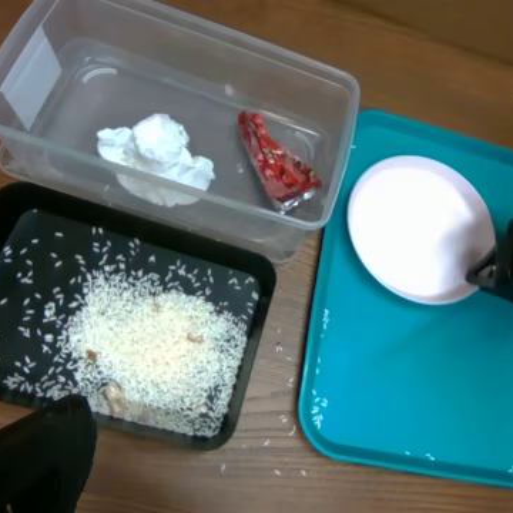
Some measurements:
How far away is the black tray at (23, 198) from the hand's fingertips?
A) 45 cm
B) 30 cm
A
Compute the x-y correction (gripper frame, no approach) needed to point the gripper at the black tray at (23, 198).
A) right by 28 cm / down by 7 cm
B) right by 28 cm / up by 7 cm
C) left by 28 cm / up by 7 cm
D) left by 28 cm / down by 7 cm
D
